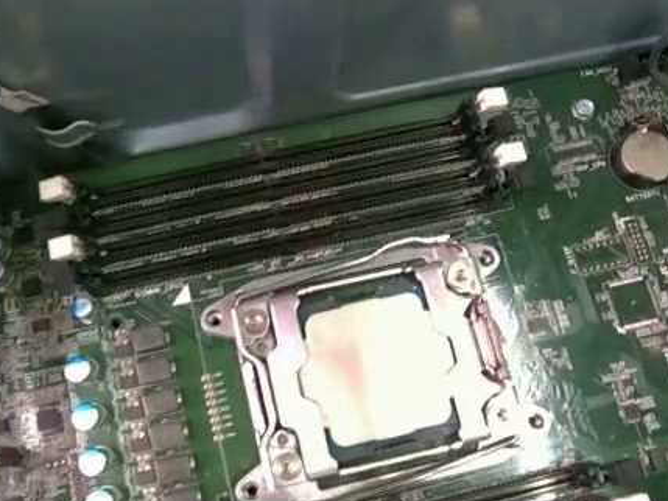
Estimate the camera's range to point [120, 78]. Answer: Point [120, 78] sits about 0.178m away.
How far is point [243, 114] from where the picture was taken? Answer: About 0.215m from the camera.
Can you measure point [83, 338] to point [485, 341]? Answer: roughly 0.131m
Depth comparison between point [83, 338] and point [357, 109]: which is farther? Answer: Point [357, 109] is the more distant one.
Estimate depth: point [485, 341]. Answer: Maybe 0.203m.
